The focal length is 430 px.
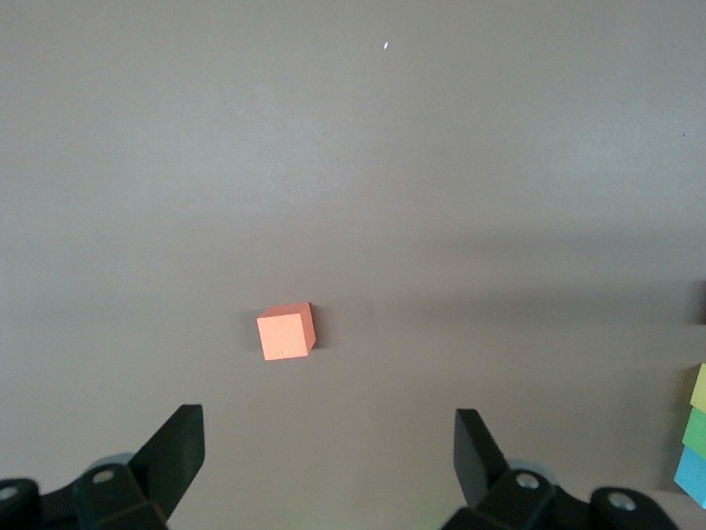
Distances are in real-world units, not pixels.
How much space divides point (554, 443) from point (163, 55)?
0.784 meters

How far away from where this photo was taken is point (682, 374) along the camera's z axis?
23.82 inches

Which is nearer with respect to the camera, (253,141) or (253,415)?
(253,141)

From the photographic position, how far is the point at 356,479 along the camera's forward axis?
668mm

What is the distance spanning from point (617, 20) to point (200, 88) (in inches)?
21.43

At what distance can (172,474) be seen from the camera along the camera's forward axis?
126 mm

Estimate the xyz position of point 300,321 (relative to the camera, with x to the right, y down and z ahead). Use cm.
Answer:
(-7.3, 6.8, 56.2)

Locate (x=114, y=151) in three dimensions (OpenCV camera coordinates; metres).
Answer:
(-0.343, -0.167, 0.600)

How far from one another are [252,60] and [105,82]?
20.9 centimetres

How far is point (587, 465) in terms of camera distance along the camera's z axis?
0.638m

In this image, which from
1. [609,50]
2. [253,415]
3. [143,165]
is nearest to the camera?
[609,50]

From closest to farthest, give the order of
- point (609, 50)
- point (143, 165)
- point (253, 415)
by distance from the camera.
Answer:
point (609, 50)
point (143, 165)
point (253, 415)

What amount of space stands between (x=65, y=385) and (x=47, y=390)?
1.25 inches

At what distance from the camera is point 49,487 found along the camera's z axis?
70.8 cm

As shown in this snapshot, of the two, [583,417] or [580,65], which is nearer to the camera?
[580,65]

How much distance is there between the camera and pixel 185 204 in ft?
1.993

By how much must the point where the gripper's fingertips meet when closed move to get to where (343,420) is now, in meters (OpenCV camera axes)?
(-0.009, 0.167, 0.487)

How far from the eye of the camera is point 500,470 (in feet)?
0.378

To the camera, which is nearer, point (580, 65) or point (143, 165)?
point (580, 65)

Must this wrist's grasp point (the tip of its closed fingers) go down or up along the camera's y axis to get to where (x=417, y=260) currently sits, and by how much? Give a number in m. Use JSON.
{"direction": "up", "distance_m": 0.076}

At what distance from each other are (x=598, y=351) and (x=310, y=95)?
1.765ft

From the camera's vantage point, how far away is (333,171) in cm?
58.5

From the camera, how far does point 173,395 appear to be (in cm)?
66.3

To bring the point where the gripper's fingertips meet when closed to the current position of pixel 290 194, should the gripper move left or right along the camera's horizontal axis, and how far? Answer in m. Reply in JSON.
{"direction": "left", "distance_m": 0.081}

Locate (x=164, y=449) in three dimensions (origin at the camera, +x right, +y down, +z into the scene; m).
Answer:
(-0.054, 0.051, 0.121)

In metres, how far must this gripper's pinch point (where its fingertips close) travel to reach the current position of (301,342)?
0.410

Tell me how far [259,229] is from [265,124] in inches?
5.64
